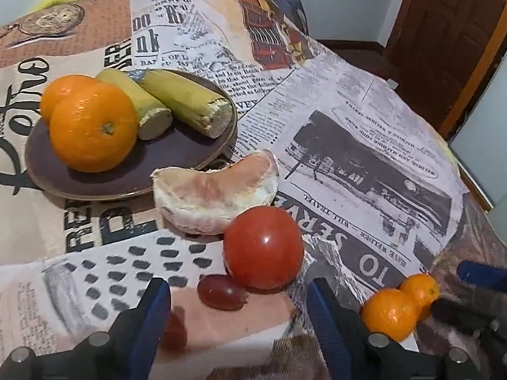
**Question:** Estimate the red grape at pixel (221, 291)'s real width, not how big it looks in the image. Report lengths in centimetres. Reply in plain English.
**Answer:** To grasp the red grape at pixel (221, 291), the gripper must open about 2.9 cm.

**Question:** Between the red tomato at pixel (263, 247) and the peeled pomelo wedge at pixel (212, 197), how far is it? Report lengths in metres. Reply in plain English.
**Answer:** distance from the peeled pomelo wedge at pixel (212, 197) to the red tomato at pixel (263, 247) is roughly 0.051 m

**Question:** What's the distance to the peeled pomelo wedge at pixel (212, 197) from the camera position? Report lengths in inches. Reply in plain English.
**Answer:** In camera coordinates, the peeled pomelo wedge at pixel (212, 197) has a depth of 7.0 in.

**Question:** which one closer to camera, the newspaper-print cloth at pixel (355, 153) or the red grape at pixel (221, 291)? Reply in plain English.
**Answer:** In the depth comparison of the newspaper-print cloth at pixel (355, 153) and the red grape at pixel (221, 291), the closer one is the red grape.

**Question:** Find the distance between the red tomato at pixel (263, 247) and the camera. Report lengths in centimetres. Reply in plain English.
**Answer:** The camera sees the red tomato at pixel (263, 247) at a depth of 14.7 cm.

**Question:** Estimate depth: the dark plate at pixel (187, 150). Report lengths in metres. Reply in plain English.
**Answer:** In camera coordinates, the dark plate at pixel (187, 150) has a depth of 0.225 m.

